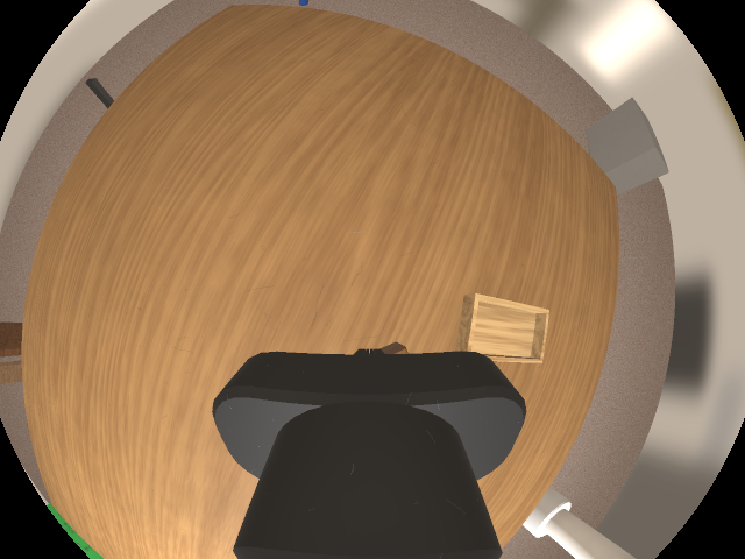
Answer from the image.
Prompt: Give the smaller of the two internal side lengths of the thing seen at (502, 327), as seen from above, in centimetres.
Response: 4.9cm.

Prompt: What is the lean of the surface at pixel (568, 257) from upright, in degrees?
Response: 90 degrees.

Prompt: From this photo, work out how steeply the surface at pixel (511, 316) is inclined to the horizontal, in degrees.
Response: 1 degree.

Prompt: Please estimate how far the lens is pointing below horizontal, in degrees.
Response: 78 degrees.

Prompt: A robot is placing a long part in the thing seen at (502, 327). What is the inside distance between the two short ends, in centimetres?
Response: 9.5cm.

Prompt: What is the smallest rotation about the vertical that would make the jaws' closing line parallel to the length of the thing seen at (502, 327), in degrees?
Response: 11 degrees.

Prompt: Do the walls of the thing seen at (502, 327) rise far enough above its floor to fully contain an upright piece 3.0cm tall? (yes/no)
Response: No.

